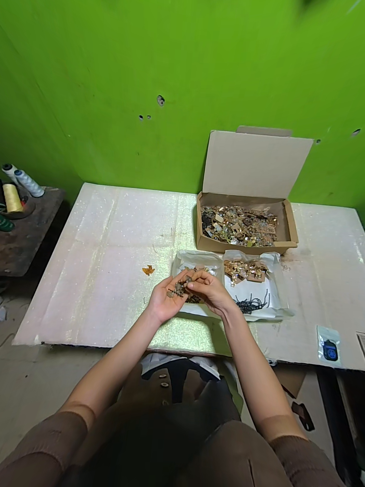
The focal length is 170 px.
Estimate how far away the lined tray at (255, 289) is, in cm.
55.1
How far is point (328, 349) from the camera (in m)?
0.514
